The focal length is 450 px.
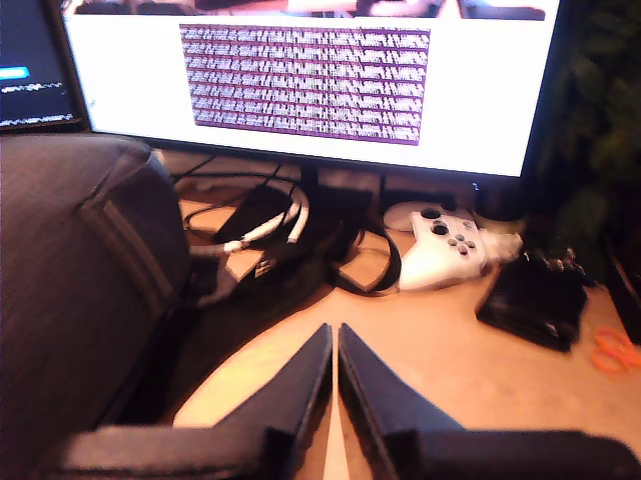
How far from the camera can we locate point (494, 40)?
1.350 feet

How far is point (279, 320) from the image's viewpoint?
473mm

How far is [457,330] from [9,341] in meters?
0.379

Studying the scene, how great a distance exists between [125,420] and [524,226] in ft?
1.535

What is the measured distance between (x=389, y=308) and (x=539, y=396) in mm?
163

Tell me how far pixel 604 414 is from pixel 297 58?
43.6cm

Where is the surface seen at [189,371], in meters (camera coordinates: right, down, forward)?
(-0.126, 0.118, 0.417)

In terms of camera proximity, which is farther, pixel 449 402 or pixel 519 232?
pixel 519 232

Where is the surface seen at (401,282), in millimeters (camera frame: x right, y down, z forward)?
(80, 43, 492)

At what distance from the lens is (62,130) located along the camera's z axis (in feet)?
1.968

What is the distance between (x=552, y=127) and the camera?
0.450 meters

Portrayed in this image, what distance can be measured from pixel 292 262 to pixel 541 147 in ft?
0.934

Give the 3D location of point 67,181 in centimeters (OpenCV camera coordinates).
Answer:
(-20.7, -4.9, 36.4)

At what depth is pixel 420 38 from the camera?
1.407 feet

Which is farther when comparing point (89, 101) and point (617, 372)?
point (89, 101)

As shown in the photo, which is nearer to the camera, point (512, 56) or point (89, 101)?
point (512, 56)

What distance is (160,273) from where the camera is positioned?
0.424 m

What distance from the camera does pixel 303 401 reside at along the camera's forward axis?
0.086 meters

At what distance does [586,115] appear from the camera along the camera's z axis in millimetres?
433

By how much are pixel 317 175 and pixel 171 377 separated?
361mm

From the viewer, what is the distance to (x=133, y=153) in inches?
16.61
